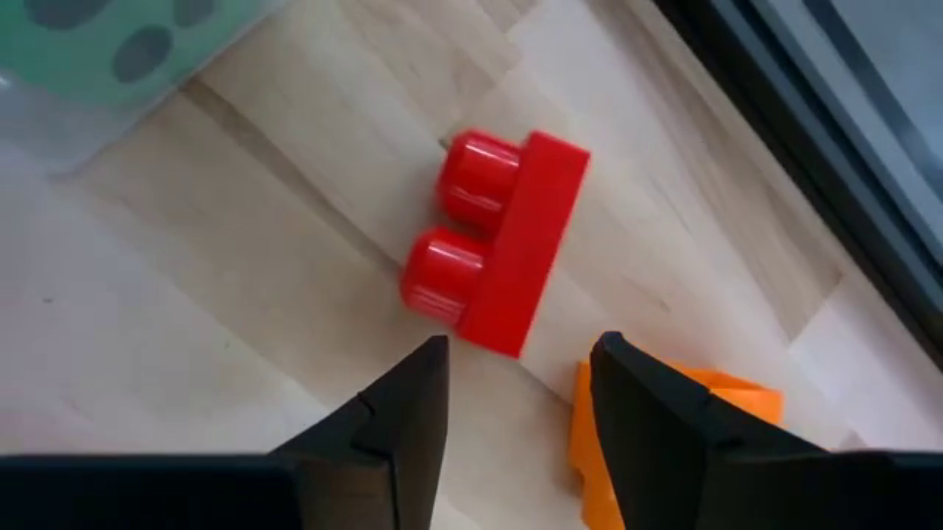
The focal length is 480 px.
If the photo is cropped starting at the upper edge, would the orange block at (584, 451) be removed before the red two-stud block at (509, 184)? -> no
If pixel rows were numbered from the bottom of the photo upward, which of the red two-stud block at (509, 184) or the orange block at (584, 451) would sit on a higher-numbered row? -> the red two-stud block
